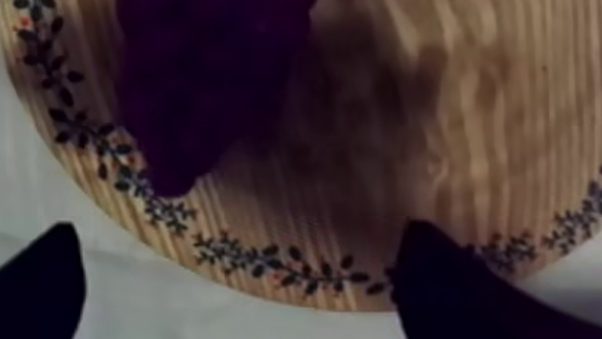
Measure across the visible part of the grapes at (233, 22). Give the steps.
Physical size ≈ 6.2 cm
Endpoints: (119, 21), (309, 24)
Size in pixels = √((309 - 119)² + (24 - 21)²) = 190 px
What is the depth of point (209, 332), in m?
0.272
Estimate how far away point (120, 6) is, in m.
0.176
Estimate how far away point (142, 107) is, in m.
0.185
